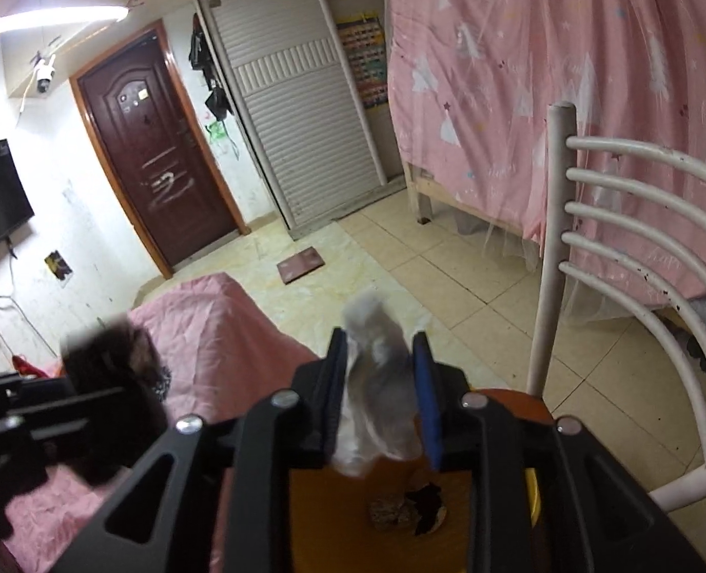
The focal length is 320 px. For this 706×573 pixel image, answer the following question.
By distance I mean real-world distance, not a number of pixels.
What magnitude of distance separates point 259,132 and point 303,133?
0.925 feet

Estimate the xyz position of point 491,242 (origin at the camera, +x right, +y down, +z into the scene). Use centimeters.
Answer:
(56.2, -17.5, 119.4)

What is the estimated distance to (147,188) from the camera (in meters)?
2.138

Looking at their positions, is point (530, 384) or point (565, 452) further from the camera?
point (530, 384)

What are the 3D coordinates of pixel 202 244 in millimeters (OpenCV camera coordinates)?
(-1329, -348, 2550)

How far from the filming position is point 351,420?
4.26 inches

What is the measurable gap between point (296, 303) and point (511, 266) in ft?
3.459

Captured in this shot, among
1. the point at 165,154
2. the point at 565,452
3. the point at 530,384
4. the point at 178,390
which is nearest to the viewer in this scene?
the point at 565,452

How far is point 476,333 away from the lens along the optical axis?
1083 mm

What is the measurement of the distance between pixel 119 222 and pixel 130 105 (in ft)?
3.211

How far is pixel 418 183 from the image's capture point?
5.208 ft

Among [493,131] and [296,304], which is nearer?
[493,131]

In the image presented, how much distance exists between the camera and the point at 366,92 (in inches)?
72.89

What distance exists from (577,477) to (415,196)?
173.8cm

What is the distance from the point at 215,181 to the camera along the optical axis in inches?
91.08

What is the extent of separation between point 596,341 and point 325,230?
1.747m

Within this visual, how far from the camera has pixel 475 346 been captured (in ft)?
3.414

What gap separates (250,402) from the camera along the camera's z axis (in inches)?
10.30

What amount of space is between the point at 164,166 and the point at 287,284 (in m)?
1.581

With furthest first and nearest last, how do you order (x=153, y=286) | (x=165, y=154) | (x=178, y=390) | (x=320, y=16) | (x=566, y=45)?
(x=153, y=286), (x=165, y=154), (x=320, y=16), (x=566, y=45), (x=178, y=390)

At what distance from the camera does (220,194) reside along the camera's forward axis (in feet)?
7.958

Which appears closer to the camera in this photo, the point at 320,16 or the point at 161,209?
the point at 320,16

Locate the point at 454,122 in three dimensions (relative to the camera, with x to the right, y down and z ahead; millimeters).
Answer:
(393, -643, 1076)
